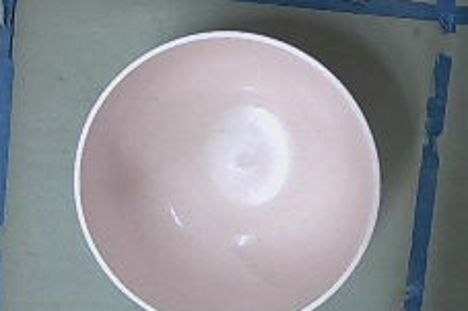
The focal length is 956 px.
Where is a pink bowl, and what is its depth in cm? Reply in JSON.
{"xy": [226, 178], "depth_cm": 52.1}
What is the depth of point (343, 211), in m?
0.496
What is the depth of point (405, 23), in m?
0.517
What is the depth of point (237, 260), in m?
0.516
